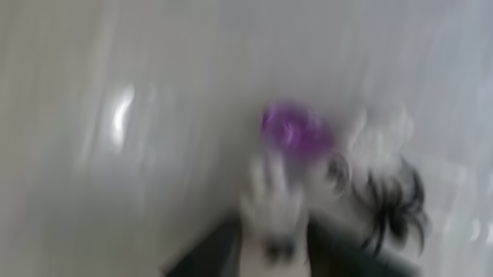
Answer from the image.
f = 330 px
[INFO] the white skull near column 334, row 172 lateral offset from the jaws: Right 0.015 m
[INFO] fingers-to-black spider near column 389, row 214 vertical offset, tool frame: Up 0.007 m
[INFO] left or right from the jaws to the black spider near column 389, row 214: Right
